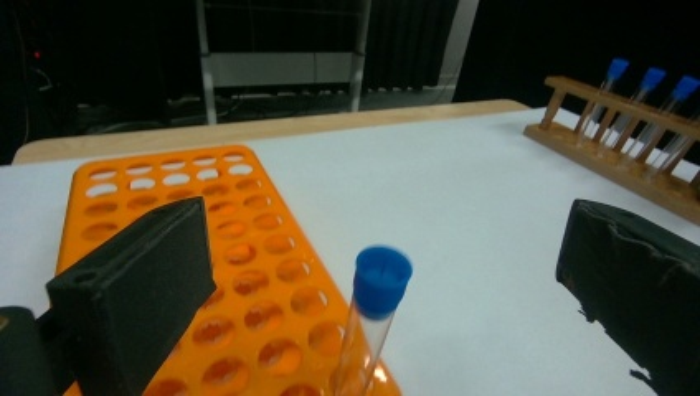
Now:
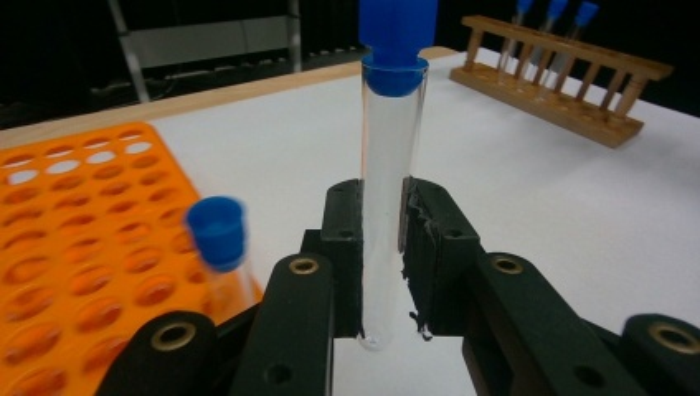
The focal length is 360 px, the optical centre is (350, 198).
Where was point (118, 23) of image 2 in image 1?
[202, 46]
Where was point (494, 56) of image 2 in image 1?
[573, 118]
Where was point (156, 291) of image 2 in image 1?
[263, 316]
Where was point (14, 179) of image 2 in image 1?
[134, 185]
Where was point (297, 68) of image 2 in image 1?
[356, 102]
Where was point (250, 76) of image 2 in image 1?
[309, 104]
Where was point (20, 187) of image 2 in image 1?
[140, 194]
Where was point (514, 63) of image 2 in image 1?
[595, 127]
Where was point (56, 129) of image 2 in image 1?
[154, 139]
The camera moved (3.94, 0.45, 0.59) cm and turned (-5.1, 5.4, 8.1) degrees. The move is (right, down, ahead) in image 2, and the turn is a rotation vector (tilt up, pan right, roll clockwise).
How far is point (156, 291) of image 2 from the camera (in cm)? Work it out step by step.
Same point in image 1: (263, 316)
Lens distortion: small
Without the rotation = (263, 316) rotated by (5.1, -5.4, -8.1) degrees = (245, 297)
Shift in x = 245 - 156 = 89 px
Pixels from centre = 245 - 350 = -105 px
Depth = (focal length * move right - pixels from centre * move ahead) / shift = (360 * 3.94 - (-105) * 0.59) / 89 = (1418.4 - (-61.95)) / 89 = 1480.35 / 89 = 16.6 cm
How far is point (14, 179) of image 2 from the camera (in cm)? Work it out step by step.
Same point in image 1: (134, 185)
Lens distortion: small
Without the rotation = (134, 185) rotated by (5.1, -5.4, -8.1) degrees = (82, 186)
Shift in x = 82 - 14 = 68 px
Pixels from centre = 82 - 350 = -268 px
Depth = (focal length * move right - pixels from centre * move ahead) / shift = (360 * 3.94 - (-268) * 0.59) / 68 = (1418.4 - (-158.12)) / 68 = 1576.52 / 68 = 23.2 cm
